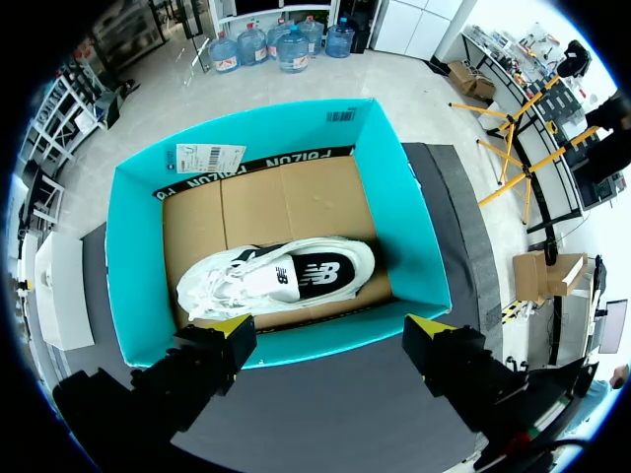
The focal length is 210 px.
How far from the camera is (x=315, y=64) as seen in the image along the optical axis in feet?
4.766

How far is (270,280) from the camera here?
0.230 metres

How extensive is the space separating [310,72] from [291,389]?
213.6cm

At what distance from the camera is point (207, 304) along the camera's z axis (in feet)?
0.718

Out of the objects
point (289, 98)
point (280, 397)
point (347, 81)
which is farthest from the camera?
point (347, 81)

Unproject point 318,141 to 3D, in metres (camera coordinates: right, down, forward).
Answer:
(-0.018, -0.162, 0.305)

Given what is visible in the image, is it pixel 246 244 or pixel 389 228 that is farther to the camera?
pixel 246 244

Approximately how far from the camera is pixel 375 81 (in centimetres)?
148.0

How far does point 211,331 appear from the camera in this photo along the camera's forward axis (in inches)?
2.94

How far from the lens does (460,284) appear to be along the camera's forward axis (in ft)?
1.174

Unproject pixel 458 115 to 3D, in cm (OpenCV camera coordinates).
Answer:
(132.9, -131.2, 153.8)

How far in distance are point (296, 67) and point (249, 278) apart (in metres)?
1.950

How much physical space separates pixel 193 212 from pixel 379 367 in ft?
1.422

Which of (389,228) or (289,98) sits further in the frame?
(289,98)

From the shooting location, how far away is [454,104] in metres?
1.512

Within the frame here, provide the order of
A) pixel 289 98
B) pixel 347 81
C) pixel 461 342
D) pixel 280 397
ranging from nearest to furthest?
pixel 461 342 < pixel 280 397 < pixel 289 98 < pixel 347 81

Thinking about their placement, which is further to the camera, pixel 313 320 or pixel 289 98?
pixel 289 98

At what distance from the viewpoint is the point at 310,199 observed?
1.140 feet

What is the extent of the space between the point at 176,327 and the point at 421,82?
2.626 metres

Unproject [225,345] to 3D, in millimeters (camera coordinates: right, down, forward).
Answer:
(-44, 43, 70)

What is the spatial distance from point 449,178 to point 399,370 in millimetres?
417

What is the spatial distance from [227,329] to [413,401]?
413mm

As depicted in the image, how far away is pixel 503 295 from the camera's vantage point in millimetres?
1228
